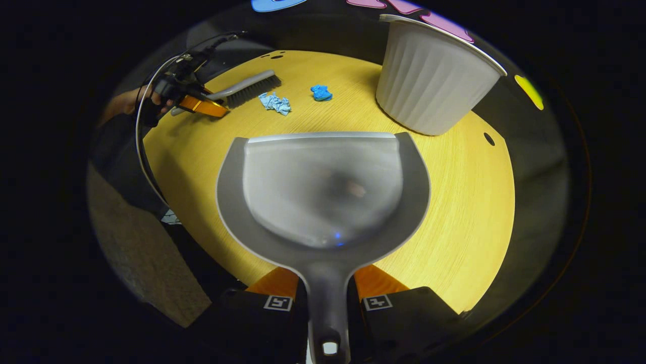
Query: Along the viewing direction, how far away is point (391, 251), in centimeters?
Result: 10.9 cm
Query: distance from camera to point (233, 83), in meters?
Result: 0.333 m
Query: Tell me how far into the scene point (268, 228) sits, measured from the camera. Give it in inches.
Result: 6.0 in
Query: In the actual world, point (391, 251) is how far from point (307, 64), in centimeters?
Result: 54.7 cm
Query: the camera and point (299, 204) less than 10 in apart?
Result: yes
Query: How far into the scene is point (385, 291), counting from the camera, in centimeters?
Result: 7.4 cm
